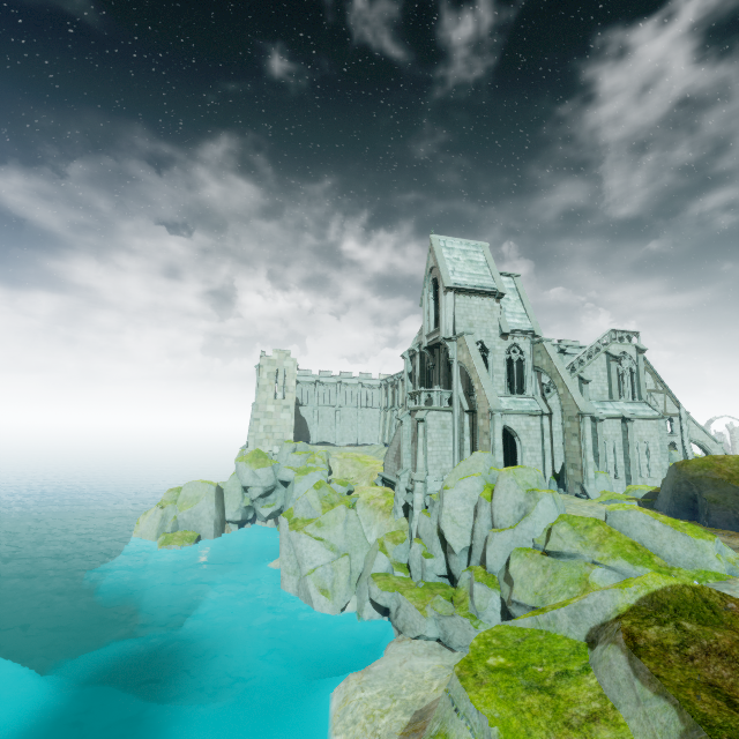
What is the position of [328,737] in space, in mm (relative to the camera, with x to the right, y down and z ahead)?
(-1616, 14494, 14562)

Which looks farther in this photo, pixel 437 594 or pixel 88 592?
pixel 88 592

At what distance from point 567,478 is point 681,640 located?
80.3ft

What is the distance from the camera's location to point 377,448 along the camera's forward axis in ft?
190

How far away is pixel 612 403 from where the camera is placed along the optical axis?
32344mm

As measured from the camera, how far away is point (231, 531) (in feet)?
135

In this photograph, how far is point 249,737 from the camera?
1603 cm

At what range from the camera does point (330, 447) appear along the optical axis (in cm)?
5906

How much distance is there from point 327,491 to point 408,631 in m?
12.2

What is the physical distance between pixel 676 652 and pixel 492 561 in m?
14.9

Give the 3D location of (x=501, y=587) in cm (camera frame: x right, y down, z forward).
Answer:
(605, 996, 1691)

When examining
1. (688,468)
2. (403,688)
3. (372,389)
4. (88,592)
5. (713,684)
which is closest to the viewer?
(713,684)

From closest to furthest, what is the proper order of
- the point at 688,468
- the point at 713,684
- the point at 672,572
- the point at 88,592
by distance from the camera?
the point at 713,684, the point at 672,572, the point at 688,468, the point at 88,592

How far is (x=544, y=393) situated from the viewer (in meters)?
31.3

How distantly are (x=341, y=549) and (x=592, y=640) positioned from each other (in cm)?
2341

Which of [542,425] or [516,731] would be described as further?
[542,425]

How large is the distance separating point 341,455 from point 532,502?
38.8m

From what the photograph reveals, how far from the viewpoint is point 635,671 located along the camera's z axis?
4367 mm

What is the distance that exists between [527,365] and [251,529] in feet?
114

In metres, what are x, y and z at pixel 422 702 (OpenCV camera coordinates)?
(2.06, 13.04, 14.47)

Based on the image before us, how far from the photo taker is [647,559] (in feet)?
43.1

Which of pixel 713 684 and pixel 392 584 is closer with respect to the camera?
pixel 713 684

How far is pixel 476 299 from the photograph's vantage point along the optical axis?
30.3 m
